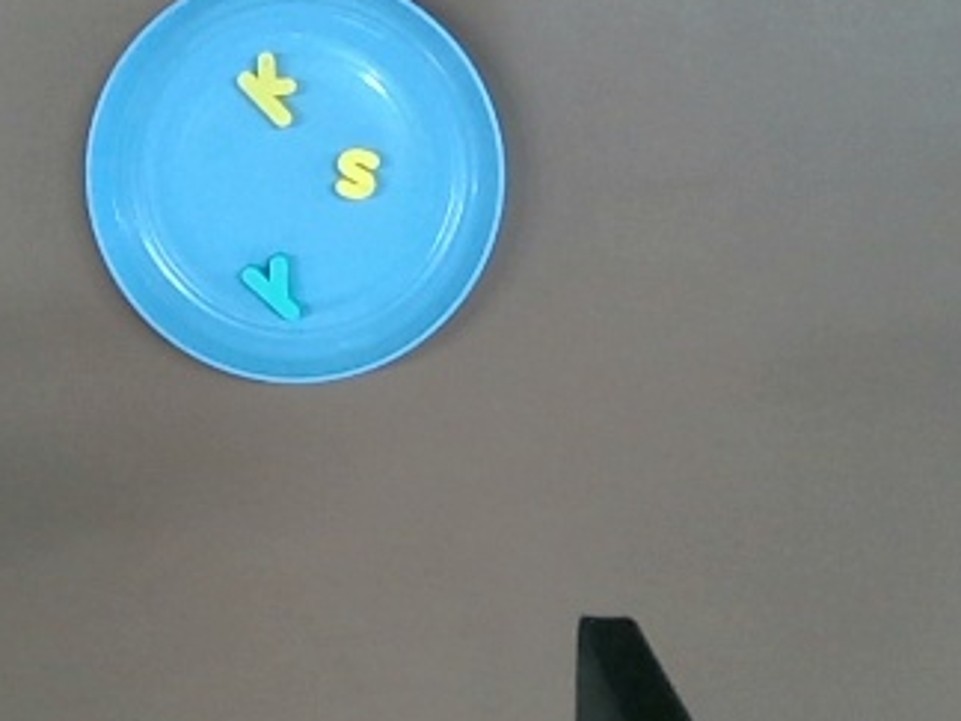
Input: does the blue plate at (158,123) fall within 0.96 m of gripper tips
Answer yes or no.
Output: yes
